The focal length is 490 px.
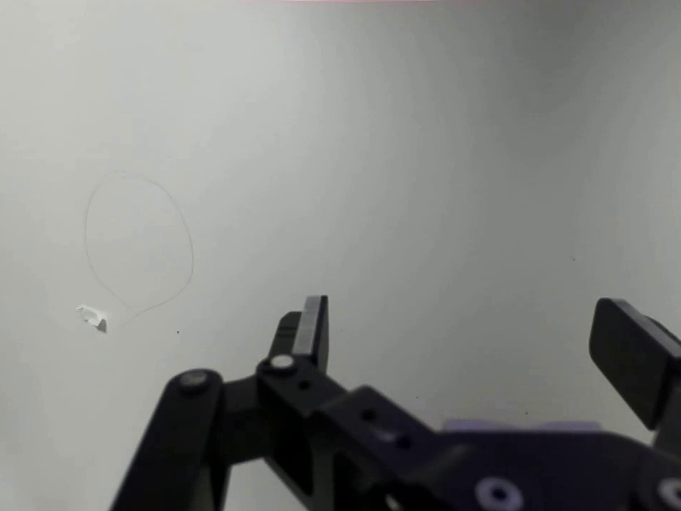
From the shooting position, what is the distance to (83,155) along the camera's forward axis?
313 mm

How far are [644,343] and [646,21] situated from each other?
0.523 ft

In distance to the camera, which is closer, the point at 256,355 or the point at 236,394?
the point at 236,394

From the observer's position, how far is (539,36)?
221 millimetres

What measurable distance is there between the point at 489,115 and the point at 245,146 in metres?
0.135

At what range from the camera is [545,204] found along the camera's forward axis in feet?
0.802

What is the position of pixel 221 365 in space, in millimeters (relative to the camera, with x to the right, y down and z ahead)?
(-81, 76, 337)

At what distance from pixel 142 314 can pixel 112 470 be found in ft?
0.514

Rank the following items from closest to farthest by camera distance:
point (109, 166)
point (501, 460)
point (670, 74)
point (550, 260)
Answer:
point (501, 460) → point (670, 74) → point (550, 260) → point (109, 166)

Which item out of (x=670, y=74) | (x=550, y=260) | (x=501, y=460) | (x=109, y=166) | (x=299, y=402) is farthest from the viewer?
(x=109, y=166)

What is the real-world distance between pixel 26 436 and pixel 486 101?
1.460 ft

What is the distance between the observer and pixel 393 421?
0.288ft

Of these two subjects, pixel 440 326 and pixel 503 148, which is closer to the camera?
pixel 503 148

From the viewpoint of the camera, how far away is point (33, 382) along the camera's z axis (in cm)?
39.6

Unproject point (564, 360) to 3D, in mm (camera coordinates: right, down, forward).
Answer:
(126, 60, 269)

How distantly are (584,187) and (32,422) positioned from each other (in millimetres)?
448

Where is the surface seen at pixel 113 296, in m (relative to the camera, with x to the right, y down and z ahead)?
(-0.157, 0.028, 0.344)

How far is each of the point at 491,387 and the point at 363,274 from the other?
0.335 feet

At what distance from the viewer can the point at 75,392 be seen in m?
0.386

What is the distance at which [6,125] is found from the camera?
32.1 cm

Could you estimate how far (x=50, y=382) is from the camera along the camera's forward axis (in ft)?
1.281

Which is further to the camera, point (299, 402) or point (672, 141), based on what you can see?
point (672, 141)

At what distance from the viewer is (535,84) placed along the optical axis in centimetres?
22.8
